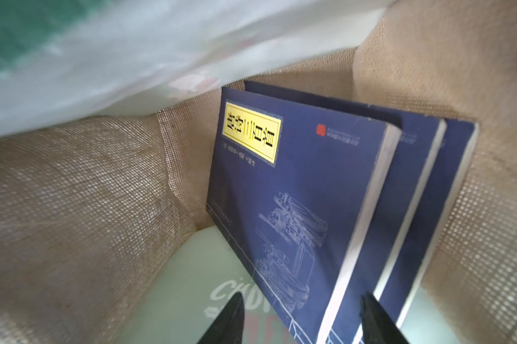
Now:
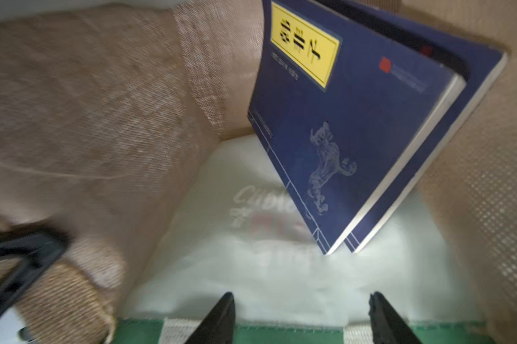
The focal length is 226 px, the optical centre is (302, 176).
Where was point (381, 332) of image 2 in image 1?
on the gripper
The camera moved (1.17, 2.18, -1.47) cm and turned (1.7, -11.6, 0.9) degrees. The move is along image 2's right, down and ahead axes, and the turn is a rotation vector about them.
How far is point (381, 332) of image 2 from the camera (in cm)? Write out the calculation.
Same point in image 1: it moves with the camera, so can't triangulate
Depth ≈ 8.0 cm
